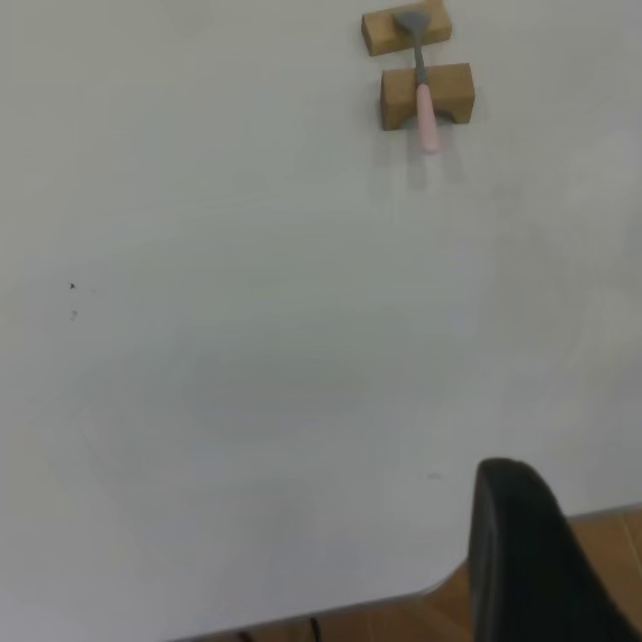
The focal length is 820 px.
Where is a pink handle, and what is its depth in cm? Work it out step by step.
Location: (428, 130)
Endpoints: (420, 85), (432, 153)
Apparent span = sqrt((432 - 420)^2 + (153 - 85)^2) = 69 px
True span ≈ 4.7 cm
Depth = focal length * true span / apparent span = 820 * 4.7 / 69 = 55.9 cm
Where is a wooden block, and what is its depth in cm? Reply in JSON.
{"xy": [383, 36], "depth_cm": 60.6}
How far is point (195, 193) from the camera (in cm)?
57.2
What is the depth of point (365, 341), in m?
0.511
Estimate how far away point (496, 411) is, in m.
0.485
